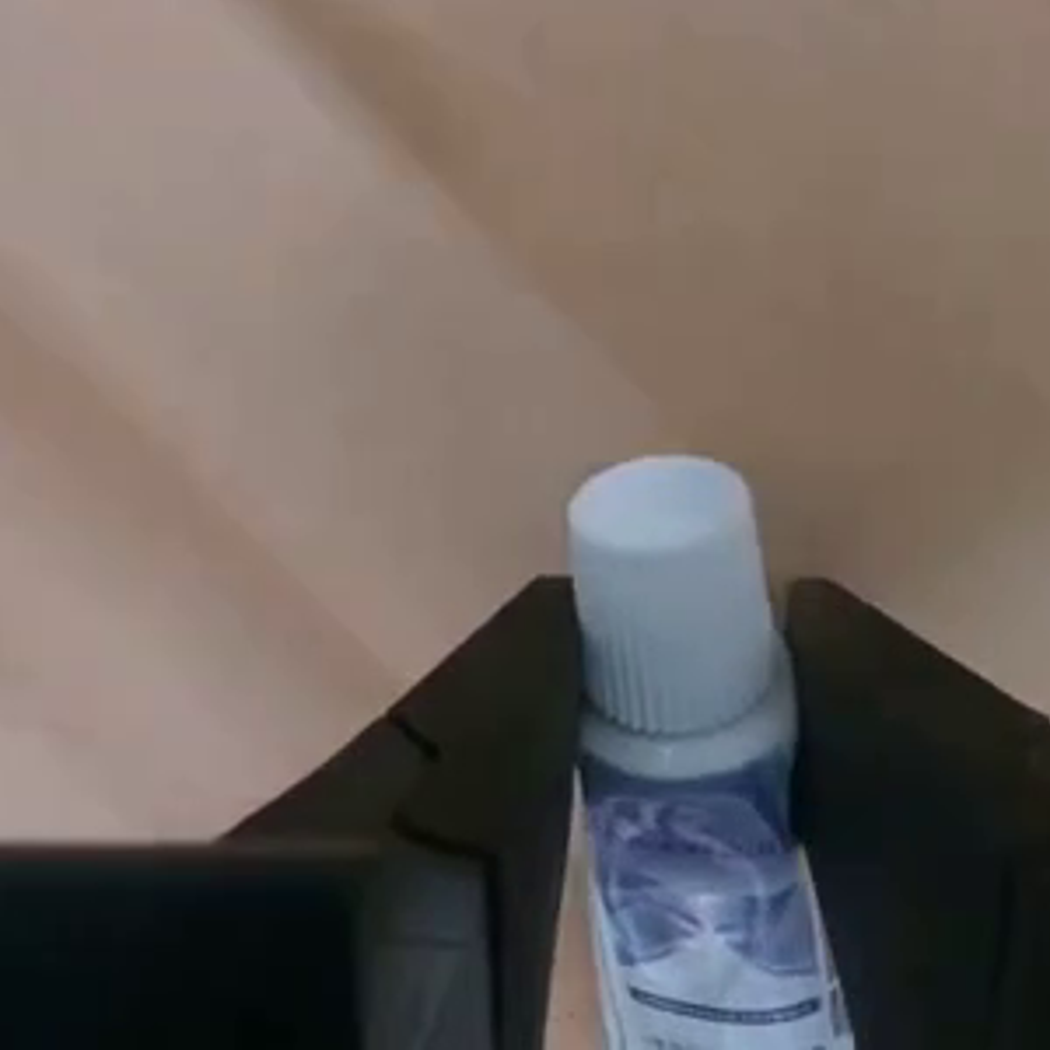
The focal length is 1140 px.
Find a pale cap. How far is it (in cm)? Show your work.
Pixel: (663, 579)
Edges: (650, 456), (696, 736)
Size in the image = sqrt((696 - 650)**2 + (736 - 456)**2) = 284 px
Actual size ~ 2.4 cm
Depth = focal length * actual size / size in the image = 1140 * 2.4 / 284 = 9.6 cm
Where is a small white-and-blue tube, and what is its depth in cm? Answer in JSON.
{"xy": [698, 908], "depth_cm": 10.0}
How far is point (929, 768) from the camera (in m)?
0.069
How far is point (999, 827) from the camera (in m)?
0.061
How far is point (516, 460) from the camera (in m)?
0.115
